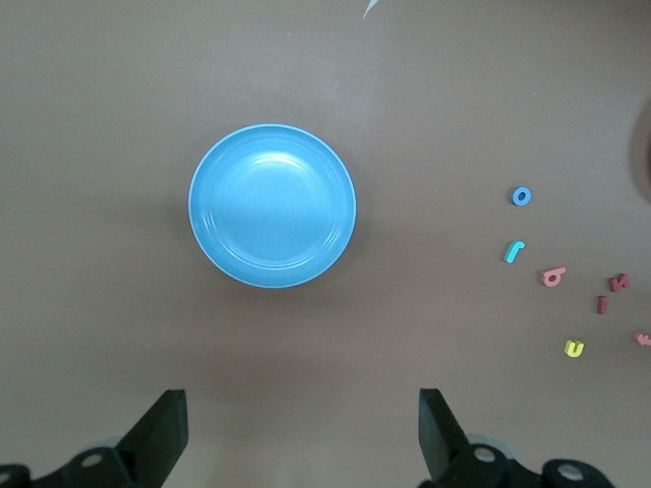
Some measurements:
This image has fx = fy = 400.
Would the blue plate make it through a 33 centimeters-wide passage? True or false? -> True
